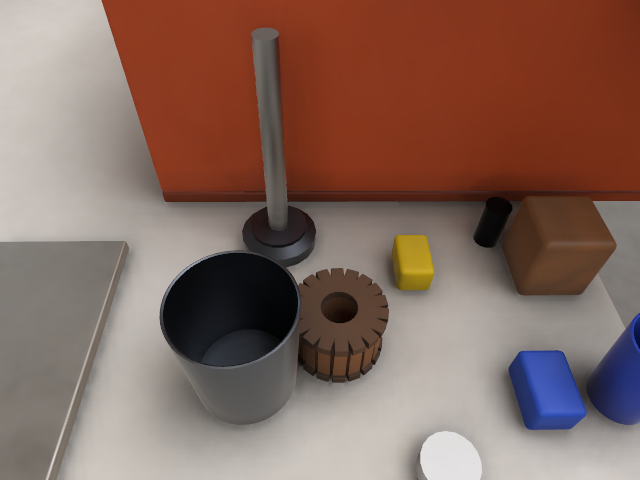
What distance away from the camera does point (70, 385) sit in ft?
1.150

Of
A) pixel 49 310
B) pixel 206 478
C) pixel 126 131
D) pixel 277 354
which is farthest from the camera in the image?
pixel 126 131

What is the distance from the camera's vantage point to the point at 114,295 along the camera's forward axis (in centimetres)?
41.5

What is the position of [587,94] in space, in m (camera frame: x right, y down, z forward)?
(0.226, -0.123, 0.406)

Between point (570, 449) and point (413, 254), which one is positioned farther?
point (413, 254)

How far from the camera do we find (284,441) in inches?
13.32

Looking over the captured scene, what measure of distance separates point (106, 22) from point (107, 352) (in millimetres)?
594

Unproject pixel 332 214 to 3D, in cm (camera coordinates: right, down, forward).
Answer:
(1.3, -2.6, 48.6)

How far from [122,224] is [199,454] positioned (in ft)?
0.796

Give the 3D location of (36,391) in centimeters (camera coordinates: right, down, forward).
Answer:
(-20.5, 11.0, 34.7)

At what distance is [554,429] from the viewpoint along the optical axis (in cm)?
34.4

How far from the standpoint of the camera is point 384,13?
1.153 feet

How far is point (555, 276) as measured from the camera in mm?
398

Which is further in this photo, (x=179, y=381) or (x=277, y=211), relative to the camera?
(x=277, y=211)

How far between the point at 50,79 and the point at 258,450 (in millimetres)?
573

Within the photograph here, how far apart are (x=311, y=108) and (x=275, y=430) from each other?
0.259 meters

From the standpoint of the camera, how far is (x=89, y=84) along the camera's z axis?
0.637 m

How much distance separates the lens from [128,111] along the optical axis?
0.598m

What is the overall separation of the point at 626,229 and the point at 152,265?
1.626m

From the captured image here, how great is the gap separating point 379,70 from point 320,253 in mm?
170

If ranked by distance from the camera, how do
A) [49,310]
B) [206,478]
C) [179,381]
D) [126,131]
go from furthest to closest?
[126,131]
[49,310]
[179,381]
[206,478]

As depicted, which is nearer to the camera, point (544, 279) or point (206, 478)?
point (206, 478)

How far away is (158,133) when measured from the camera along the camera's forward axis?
1.402 ft
